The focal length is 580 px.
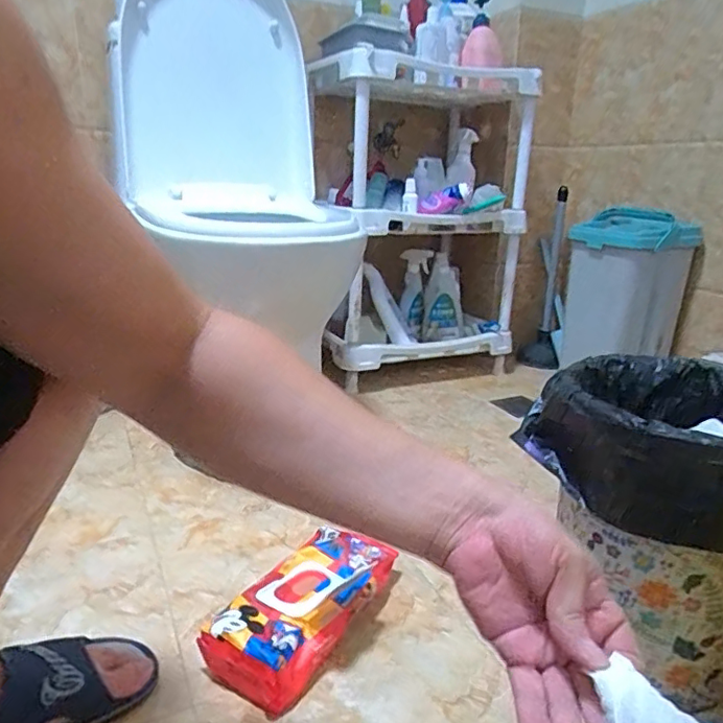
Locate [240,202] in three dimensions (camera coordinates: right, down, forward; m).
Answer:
(-0.233, -0.307, 1.128)

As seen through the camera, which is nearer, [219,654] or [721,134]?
[219,654]

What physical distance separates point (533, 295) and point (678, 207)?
39.2cm

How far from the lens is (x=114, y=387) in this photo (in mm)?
359

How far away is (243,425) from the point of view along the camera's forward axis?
365 mm

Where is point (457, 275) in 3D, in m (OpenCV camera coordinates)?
(0.238, -0.215, 1.457)

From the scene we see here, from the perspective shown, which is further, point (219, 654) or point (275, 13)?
point (275, 13)

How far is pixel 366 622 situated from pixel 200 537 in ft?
0.88

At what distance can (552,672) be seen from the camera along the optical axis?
12.77 inches

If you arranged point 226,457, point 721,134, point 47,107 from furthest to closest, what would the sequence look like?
point 721,134 → point 226,457 → point 47,107

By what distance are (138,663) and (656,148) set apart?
1351 mm

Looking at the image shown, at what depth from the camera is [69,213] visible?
0.29 metres

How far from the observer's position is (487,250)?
56.81 inches

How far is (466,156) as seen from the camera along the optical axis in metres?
1.32

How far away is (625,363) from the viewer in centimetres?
66.5

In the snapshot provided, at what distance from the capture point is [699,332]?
4.115ft

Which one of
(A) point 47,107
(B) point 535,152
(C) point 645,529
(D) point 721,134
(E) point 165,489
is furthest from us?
(B) point 535,152

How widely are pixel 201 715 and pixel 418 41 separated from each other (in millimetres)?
1188

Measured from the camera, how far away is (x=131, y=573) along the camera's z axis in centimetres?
72.0

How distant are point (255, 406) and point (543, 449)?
344 millimetres

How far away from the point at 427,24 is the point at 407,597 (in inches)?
44.41

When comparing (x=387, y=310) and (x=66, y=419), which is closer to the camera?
(x=66, y=419)

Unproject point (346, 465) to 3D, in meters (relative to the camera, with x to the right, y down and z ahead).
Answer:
(-0.009, 0.065, 0.365)
